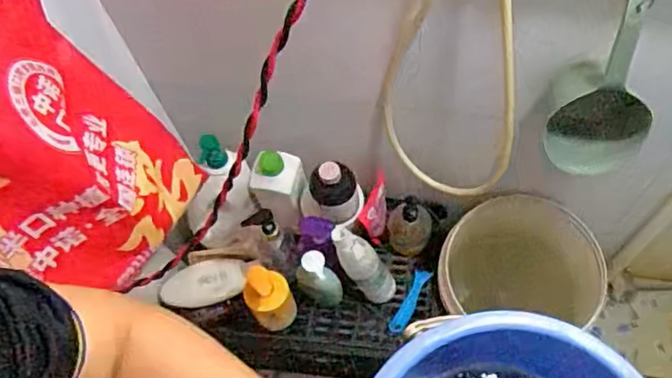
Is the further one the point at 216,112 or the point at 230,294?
the point at 230,294

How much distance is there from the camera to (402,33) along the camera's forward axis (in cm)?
74.8

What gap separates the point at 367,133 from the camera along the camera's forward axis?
94.4 cm

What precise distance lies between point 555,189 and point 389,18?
518 mm

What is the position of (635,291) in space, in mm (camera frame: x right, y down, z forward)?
(770, 263, 1297)

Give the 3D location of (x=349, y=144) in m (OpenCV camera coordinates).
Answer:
(0.027, -0.077, 0.969)

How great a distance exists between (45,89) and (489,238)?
2.705 feet

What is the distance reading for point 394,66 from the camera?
81.6 cm

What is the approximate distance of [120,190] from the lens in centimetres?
63.6

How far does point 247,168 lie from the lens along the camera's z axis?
0.990 metres

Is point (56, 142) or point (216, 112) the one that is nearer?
point (56, 142)

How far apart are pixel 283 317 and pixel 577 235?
0.608 metres

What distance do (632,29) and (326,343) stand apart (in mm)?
762

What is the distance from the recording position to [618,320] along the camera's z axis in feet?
4.306

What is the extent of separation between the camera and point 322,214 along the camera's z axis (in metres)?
0.978

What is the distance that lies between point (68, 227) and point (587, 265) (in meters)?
0.935

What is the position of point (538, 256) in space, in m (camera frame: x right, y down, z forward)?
(0.429, 0.142, 1.098)

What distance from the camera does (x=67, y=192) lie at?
1.902 feet

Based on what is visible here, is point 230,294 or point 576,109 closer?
point 576,109

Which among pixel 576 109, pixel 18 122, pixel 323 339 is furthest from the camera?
pixel 323 339

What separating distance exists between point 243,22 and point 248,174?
28.0 cm

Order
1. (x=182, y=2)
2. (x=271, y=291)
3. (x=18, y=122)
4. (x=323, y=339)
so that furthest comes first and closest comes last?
(x=323, y=339) → (x=271, y=291) → (x=182, y=2) → (x=18, y=122)

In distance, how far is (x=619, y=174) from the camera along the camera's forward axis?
97.3cm
